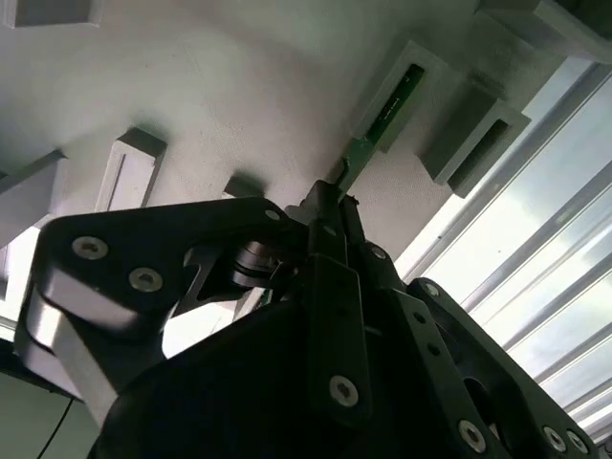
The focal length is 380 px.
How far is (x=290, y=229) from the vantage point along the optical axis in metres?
0.121

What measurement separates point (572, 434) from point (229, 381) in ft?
0.259

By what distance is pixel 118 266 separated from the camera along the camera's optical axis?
0.074 metres

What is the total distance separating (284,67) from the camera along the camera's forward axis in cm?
14.3

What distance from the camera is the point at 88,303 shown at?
0.225 ft

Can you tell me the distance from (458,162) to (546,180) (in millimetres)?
63

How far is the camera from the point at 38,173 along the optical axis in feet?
0.510

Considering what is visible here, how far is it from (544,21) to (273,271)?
0.102 meters

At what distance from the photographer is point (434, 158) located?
14.7cm

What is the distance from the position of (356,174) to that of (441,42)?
0.056m

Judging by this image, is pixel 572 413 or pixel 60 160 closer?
pixel 60 160

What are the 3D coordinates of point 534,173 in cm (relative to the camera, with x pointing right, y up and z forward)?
(10.3, 2.4, 16.8)

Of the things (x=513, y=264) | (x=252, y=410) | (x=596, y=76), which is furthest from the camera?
(x=513, y=264)

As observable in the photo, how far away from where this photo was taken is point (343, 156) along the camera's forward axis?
15.9 cm

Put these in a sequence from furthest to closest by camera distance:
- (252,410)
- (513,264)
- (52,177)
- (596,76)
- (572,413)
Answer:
(572,413) → (513,264) → (52,177) → (596,76) → (252,410)

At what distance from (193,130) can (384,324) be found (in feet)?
0.362

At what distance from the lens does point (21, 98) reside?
153 mm

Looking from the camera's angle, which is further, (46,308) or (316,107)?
(316,107)

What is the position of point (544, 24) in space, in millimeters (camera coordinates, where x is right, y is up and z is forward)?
(66, 56, 103)

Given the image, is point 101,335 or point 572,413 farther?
point 572,413

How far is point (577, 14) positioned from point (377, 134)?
0.220 ft

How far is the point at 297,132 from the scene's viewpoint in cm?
15.5

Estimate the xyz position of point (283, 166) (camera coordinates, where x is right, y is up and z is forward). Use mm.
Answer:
(-9, 26, 163)
